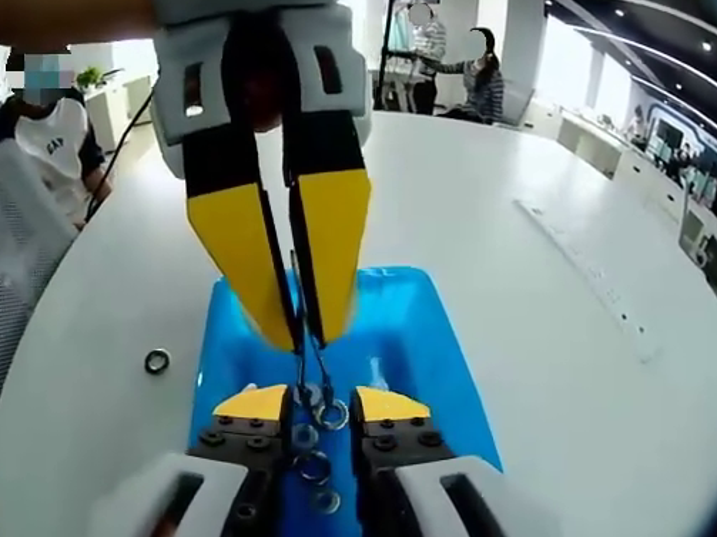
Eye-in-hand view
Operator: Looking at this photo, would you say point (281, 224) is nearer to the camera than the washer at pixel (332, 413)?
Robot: No
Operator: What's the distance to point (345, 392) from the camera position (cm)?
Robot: Approx. 16.6 centimetres
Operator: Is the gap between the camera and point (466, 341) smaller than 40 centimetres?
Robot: Yes
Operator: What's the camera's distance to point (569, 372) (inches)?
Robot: Approx. 7.4 inches
